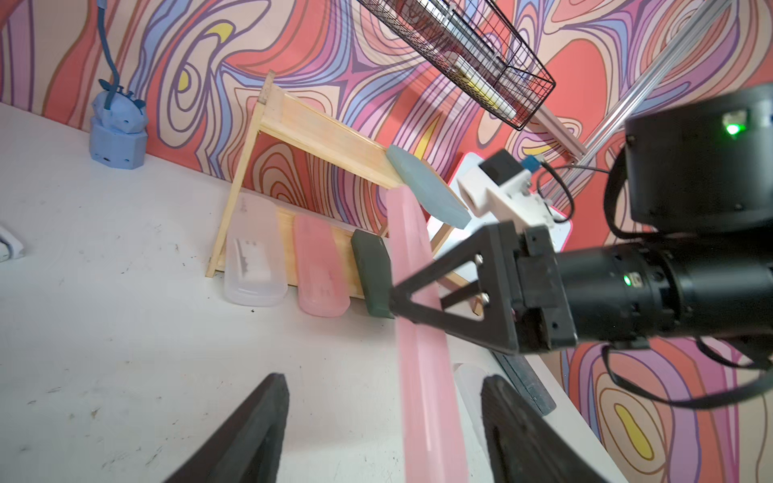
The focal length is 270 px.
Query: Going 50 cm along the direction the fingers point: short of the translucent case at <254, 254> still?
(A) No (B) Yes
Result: (A)
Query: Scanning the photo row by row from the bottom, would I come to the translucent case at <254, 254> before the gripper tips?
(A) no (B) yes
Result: (A)
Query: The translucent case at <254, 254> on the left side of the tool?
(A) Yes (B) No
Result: (A)
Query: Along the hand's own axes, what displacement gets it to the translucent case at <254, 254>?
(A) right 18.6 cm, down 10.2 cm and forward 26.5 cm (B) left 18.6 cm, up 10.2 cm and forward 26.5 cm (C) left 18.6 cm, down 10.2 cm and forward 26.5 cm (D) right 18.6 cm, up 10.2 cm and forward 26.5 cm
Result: (C)
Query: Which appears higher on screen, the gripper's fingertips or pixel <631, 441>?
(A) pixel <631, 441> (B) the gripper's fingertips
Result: (B)
